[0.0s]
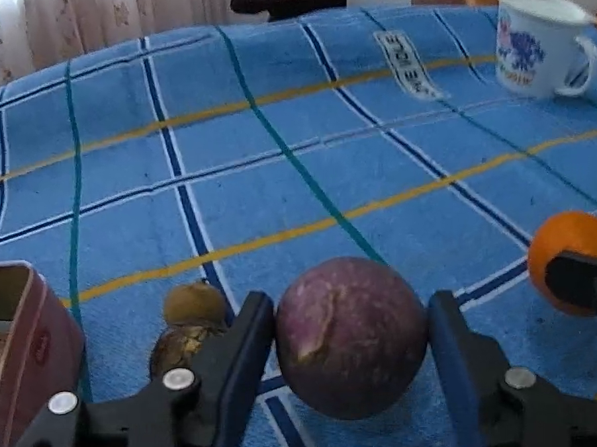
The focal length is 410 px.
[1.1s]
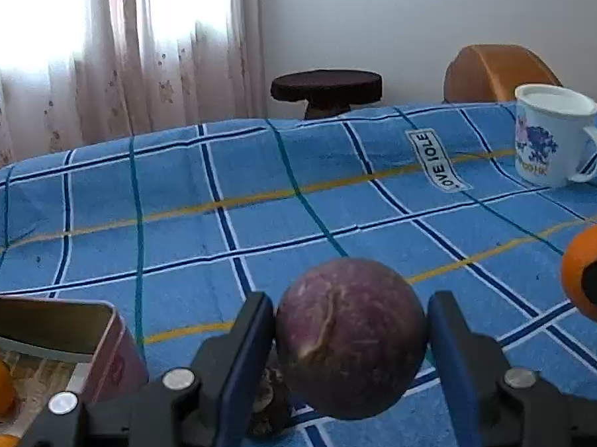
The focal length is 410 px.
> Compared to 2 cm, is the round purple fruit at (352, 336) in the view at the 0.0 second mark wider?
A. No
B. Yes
B
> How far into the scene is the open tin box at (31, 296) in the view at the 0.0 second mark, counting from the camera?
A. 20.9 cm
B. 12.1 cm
B
